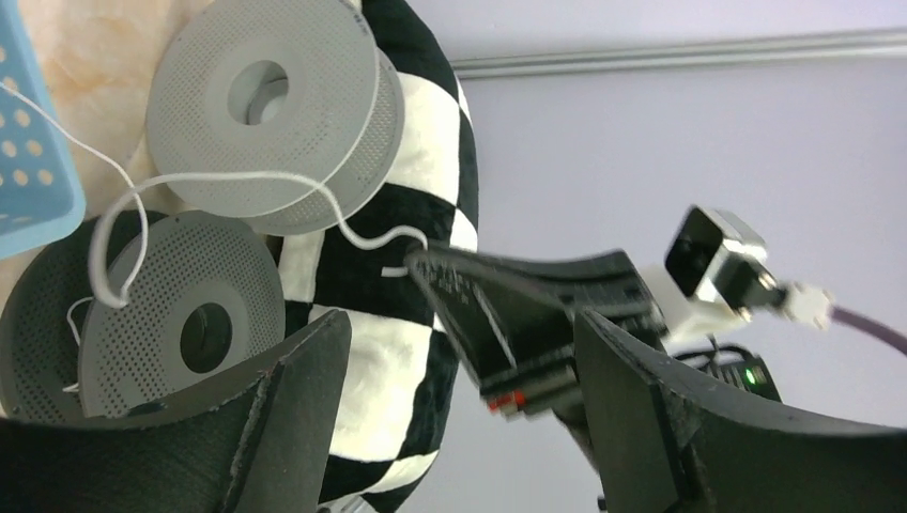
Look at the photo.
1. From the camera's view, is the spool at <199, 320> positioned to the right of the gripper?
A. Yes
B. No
B
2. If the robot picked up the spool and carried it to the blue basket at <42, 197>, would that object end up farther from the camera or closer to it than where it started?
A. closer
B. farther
A
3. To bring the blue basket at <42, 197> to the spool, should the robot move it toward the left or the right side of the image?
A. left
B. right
B
